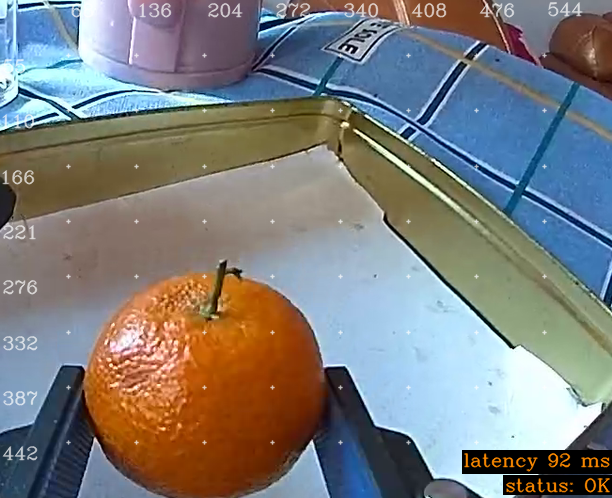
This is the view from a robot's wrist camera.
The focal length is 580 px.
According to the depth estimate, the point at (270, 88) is 40 cm from the camera.
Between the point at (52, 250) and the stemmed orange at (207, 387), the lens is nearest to the stemmed orange at (207, 387).
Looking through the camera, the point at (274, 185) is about 28 cm away.
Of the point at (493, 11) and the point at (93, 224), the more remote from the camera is the point at (493, 11).
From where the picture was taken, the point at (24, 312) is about 19 cm away.
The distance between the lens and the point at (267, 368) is 10 cm.
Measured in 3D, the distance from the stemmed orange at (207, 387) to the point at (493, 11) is 132 cm.
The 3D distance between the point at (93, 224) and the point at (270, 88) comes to 21 cm.
